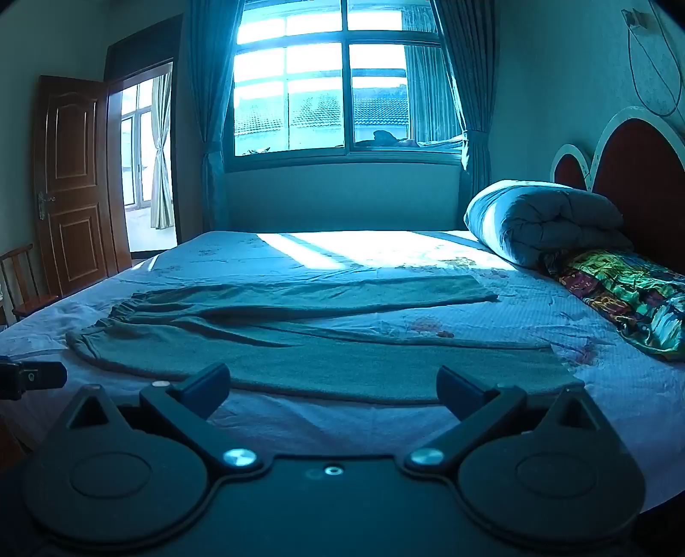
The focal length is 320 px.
**Can you see whether the surface at <142, 156> or the surface at <481, 167> is farther from the camera?
A. the surface at <142, 156>
B. the surface at <481, 167>**
A

**Guess how far the surface at <600, 380> is from the lens. Use feet.**
1 ft

**Guess how far the surface at <199, 318> is from the lens.
A. 2 ft
B. 1 ft
C. 4 ft**
A

**Measure the straight-line distance from the surface at <179, 184> to the surface at <472, 55>.
A. 7 ft
B. 16 ft**
A

**Tell me if the surface at <287, 69> is beyond 15 ft from the camera.
A. Yes
B. No**
B

